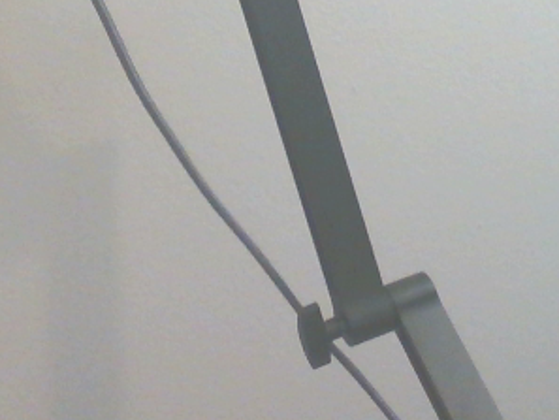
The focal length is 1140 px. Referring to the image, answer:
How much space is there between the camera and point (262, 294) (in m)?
0.714

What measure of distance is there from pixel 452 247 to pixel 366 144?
9.9cm

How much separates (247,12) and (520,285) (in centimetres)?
31.9

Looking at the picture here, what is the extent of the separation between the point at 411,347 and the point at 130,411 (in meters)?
0.213

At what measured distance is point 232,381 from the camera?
2.376ft

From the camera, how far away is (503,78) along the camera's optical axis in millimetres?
725

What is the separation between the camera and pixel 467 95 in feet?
2.364

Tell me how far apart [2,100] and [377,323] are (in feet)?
0.785

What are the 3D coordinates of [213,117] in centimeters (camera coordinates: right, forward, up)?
(-3.9, 67.1, 5.4)

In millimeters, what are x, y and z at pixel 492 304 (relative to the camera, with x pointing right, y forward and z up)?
(145, 773, -65)

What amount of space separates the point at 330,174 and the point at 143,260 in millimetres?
161

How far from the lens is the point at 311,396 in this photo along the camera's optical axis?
0.743m

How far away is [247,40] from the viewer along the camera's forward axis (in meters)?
0.665

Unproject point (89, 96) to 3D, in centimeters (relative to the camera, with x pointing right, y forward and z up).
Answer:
(-10.6, 65.0, 6.4)

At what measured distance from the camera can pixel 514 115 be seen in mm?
735

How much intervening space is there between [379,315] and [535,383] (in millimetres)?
271

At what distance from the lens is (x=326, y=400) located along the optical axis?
74.7cm

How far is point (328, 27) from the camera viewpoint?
0.682 metres
